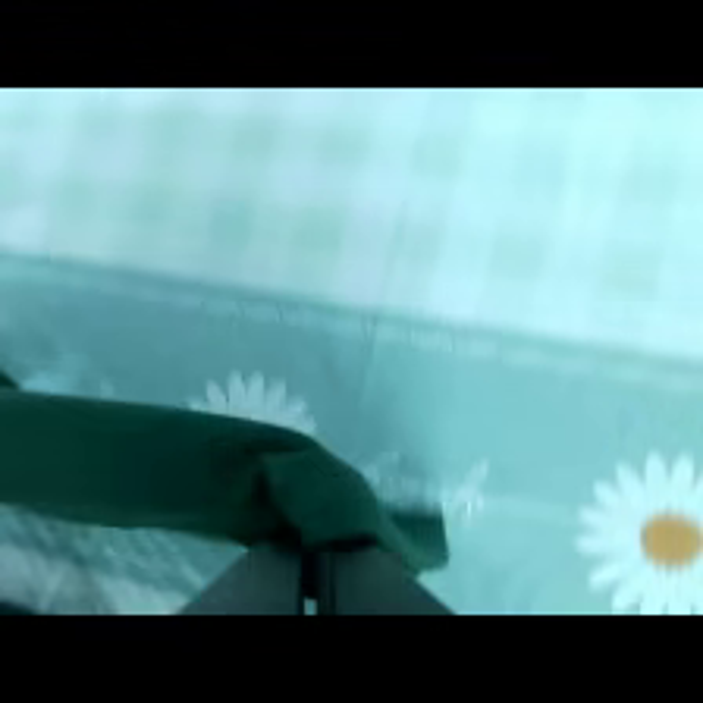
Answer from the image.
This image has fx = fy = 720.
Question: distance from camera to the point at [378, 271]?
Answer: About 22.3 inches

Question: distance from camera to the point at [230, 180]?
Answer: About 23.8 inches

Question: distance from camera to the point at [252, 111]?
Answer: About 24.1 inches

